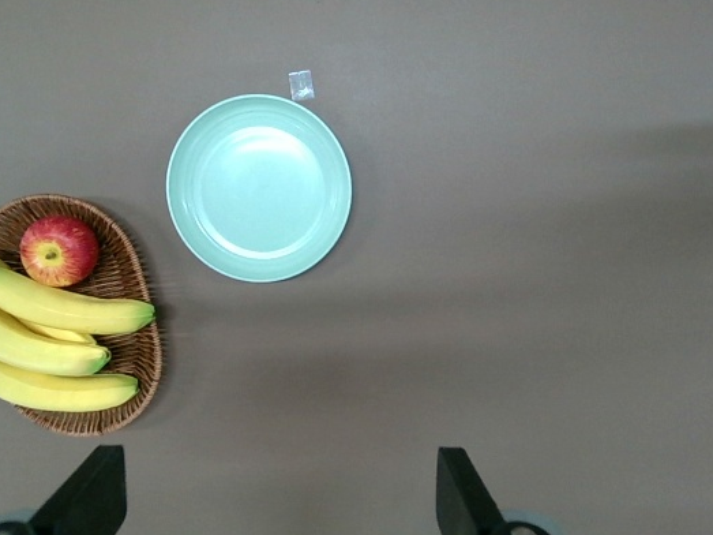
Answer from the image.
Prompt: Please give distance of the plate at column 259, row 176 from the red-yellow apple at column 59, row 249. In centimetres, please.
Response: 22.1

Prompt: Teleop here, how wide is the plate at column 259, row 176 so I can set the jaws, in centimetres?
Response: 19.9

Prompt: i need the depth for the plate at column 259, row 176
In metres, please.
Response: 0.578

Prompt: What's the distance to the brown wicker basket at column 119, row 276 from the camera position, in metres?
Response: 0.595

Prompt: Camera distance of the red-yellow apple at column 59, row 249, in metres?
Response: 0.541

